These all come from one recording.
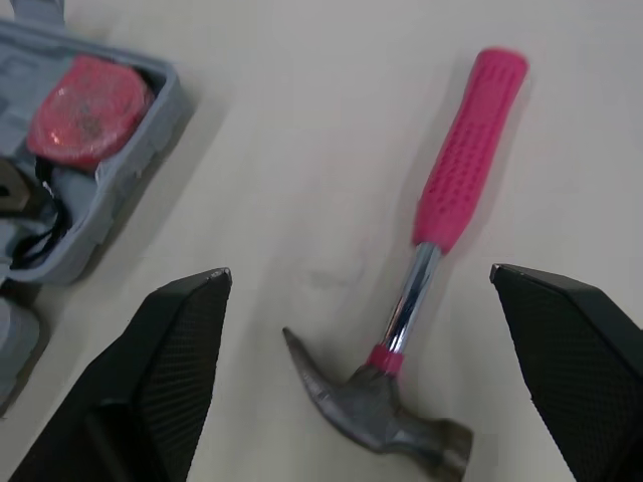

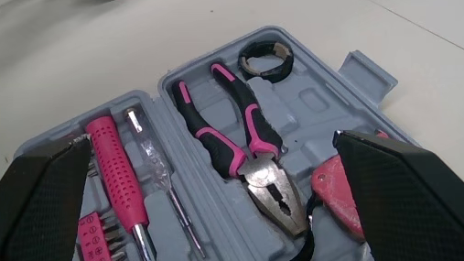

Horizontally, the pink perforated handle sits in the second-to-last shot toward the right.
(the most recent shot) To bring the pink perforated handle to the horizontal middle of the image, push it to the right.
